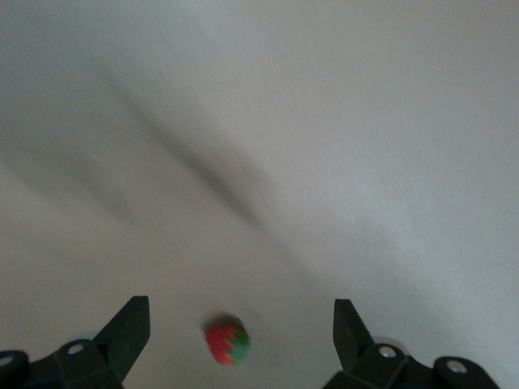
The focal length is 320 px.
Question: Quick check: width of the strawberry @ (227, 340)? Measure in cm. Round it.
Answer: roughly 3 centimeters

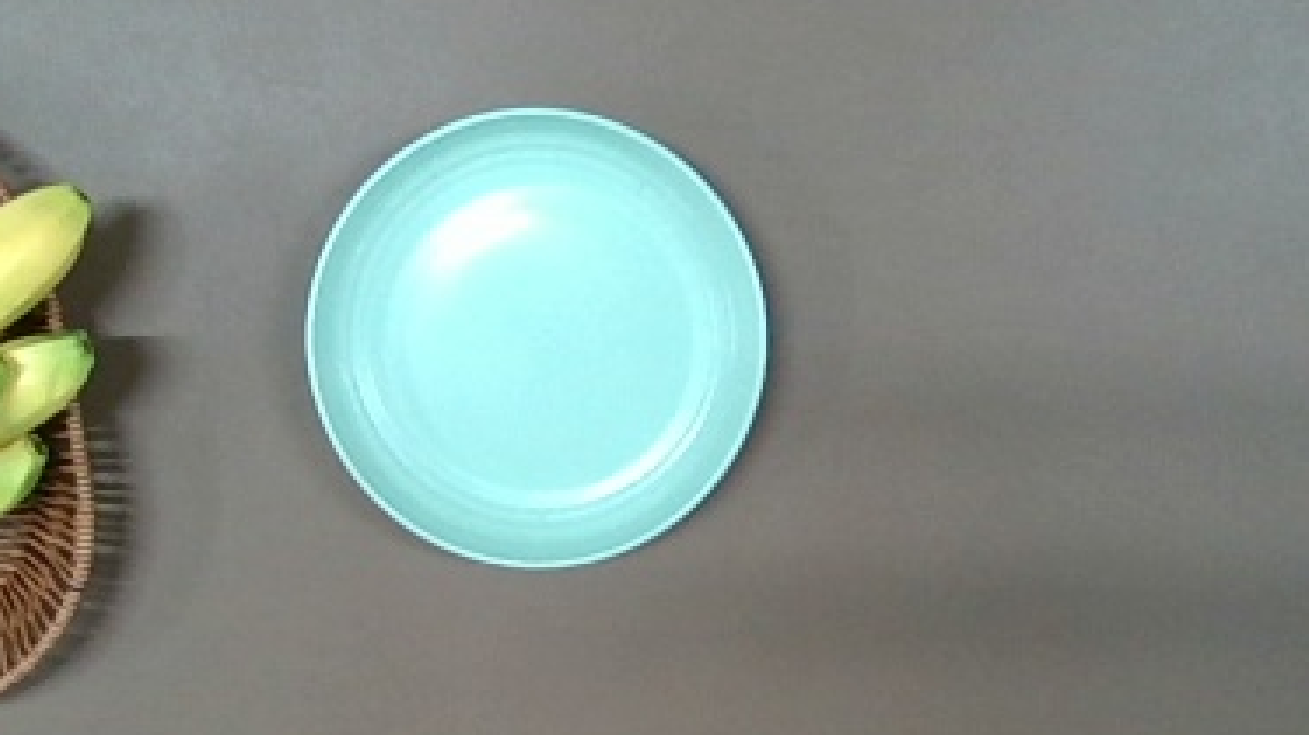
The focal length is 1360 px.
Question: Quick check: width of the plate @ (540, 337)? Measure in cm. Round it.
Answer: roughly 20 centimeters

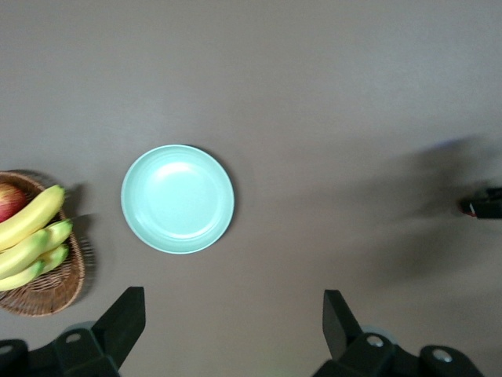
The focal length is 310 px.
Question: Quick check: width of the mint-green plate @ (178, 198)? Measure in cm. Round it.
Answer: roughly 20 centimeters

